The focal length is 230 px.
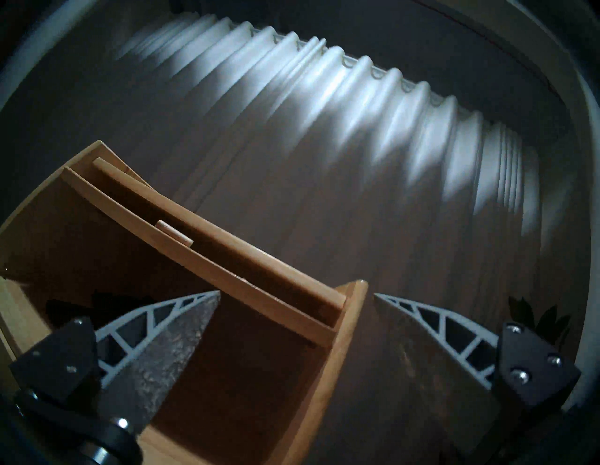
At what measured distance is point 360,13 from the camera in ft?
5.981

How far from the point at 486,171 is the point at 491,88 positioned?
103.7 cm

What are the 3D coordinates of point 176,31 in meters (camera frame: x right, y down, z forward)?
(-1.091, -1.809, 1.691)

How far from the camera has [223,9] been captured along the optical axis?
1.911 meters

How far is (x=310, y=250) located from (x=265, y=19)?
2.592 metres

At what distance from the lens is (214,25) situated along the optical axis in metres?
1.680

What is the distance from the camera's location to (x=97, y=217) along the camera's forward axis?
31.5cm

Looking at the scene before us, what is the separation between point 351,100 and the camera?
147.0cm

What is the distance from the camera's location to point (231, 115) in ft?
4.425

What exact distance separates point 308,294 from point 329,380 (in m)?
0.081

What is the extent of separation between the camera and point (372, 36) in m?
1.890

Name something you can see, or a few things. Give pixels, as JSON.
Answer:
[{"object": "black socks", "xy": [64, 308]}]

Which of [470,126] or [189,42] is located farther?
[189,42]

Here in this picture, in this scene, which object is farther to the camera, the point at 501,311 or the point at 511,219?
the point at 511,219

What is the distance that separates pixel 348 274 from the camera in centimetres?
108.3

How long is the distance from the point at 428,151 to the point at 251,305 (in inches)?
59.95

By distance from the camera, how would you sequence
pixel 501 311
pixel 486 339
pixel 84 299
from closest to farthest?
1. pixel 486 339
2. pixel 84 299
3. pixel 501 311

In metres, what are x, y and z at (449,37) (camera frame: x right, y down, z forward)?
(1.354, -1.711, 1.580)
